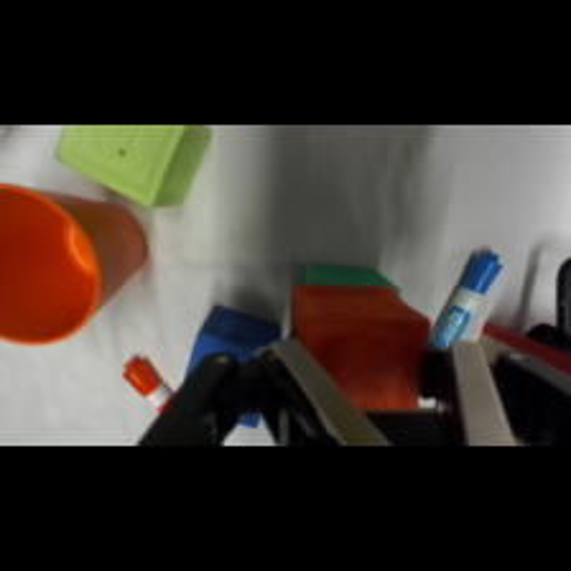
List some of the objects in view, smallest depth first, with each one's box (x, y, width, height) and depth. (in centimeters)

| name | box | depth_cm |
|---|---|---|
| green block | [56, 125, 156, 81] | 16.6 |
| blue block | [186, 306, 94, 122] | 20.4 |
| green block | [301, 265, 99, 31] | 20.5 |
| orange cup | [0, 184, 148, 160] | 21.5 |
| blue marker | [431, 252, 71, 97] | 21.8 |
| red marker | [122, 357, 51, 56] | 24.1 |

